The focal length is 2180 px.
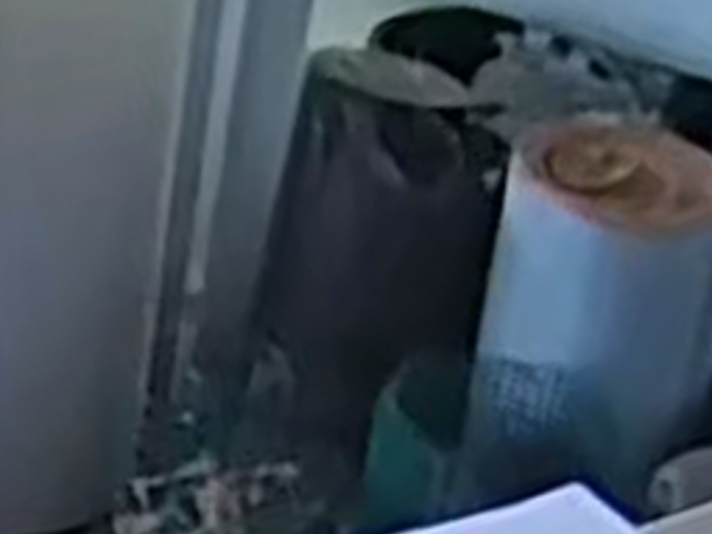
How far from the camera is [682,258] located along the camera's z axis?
114.3 cm

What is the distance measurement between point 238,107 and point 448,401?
0.769 meters

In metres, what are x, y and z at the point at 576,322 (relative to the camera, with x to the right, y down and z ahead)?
(0.108, 0.028, 1.101)

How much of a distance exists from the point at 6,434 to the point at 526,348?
56.1 cm

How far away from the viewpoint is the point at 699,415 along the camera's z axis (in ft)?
3.852

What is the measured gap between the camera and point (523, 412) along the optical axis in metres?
1.127

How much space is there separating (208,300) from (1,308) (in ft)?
1.399

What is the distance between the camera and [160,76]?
5.004 feet

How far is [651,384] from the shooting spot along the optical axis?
1127 mm

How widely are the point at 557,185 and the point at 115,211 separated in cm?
52.8

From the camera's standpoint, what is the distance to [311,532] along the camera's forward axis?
104.2cm

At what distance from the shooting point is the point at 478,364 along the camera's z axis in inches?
45.75

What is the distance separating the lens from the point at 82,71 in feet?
4.904

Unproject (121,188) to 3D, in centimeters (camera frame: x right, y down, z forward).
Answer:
(-16.6, -5.6, 154.6)

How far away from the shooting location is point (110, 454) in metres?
1.614

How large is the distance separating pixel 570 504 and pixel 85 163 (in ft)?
2.687

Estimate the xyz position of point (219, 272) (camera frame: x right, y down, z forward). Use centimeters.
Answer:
(-12.3, 0.5, 197.2)
